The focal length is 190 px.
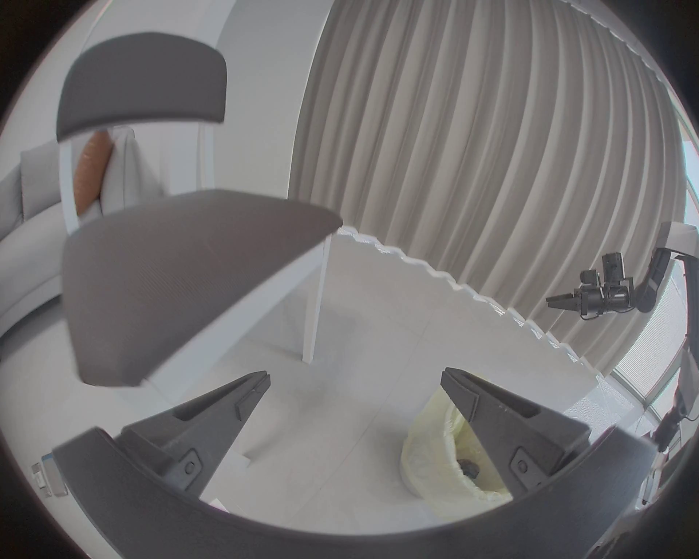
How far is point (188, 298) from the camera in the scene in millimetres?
110

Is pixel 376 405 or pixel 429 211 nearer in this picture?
pixel 376 405

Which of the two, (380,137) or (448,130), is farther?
(380,137)

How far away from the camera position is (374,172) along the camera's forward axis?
4.348ft

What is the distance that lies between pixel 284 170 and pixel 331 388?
78.70 inches

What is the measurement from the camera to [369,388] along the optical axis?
0.523m

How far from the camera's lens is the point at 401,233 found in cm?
143.4

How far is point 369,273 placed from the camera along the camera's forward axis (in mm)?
1117

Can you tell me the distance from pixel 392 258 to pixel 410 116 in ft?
3.542

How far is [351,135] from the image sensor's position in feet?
4.328

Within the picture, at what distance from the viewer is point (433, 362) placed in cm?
65.1

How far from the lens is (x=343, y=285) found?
953mm

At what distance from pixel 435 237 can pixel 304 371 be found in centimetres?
123.0

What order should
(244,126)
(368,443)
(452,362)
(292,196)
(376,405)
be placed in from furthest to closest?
1. (292,196)
2. (244,126)
3. (452,362)
4. (376,405)
5. (368,443)

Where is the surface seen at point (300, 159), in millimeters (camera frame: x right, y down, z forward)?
(-497, -1238, 1692)

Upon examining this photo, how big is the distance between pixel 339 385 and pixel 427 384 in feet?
0.989

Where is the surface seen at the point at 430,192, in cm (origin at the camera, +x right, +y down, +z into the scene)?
(54.8, -59.5, 114.5)

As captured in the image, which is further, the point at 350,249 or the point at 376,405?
the point at 350,249

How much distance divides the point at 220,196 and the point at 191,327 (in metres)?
0.325

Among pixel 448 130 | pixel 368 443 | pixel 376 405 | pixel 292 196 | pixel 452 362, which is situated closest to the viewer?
pixel 368 443

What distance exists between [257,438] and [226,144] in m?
1.852

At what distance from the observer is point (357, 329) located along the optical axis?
2.366 feet

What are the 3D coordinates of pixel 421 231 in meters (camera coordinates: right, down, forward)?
(0.520, -0.353, 1.292)
